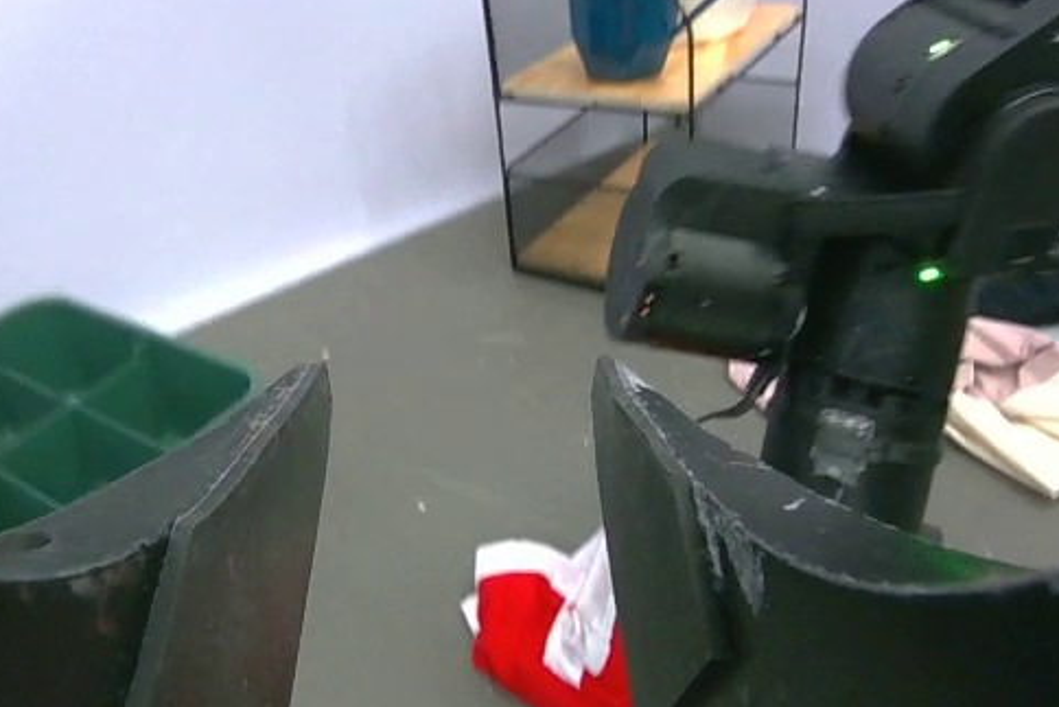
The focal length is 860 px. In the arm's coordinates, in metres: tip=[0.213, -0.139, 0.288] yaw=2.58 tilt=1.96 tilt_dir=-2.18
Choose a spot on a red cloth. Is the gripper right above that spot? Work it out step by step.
Red cloth: at (519, 605)
Where the gripper would land: below the image
Gap right in the image ≈ 0.001 m
Gap up in the image ≈ 0.159 m
Image right, in the arm's axes = (cos(yaw), sin(yaw)) = (cos(2.58), sin(2.58)) = (-0.846, 0.533)
Image up, in the arm's axes = (-sin(yaw), cos(yaw)) = (-0.533, -0.846)
Move = gap right × image right + gap up × image up = 0.001 × (-0.846, 0.533) + 0.159 × (-0.533, -0.846) = (-0.086, -0.134) m
Goal = tip + move = (0.213, -0.139) + (-0.086, -0.134) = (0.127, -0.273) m
Distance to move = √((-0.086)² + (-0.134)²) = 0.159 m
Lined up (within 0.02 m)? 0.159 ≥ 0.02, so no
